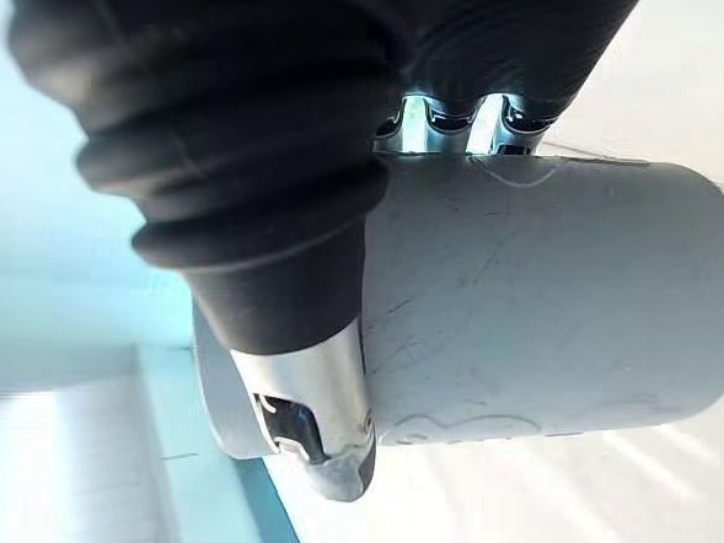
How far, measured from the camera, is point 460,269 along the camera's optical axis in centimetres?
8.5

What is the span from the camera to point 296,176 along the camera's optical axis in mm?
53

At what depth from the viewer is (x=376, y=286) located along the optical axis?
0.08 metres

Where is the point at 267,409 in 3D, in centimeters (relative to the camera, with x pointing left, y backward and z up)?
(1.8, -7.0, -2.7)

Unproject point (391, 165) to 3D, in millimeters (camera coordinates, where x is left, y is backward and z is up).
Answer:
(-7, -92, 26)

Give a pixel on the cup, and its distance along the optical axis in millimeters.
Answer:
[552, 301], 88 millimeters

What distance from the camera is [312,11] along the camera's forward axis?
1.83 inches

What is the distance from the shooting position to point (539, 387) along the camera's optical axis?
0.09 m

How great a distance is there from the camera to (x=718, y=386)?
95mm

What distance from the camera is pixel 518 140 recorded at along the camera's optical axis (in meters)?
0.11

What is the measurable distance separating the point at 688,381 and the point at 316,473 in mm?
94

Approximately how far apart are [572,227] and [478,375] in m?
0.04

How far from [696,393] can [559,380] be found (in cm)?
3.8

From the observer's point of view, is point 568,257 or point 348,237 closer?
point 348,237

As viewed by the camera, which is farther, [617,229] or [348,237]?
[617,229]

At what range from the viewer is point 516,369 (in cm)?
8.9

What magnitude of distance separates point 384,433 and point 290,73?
7.6 centimetres
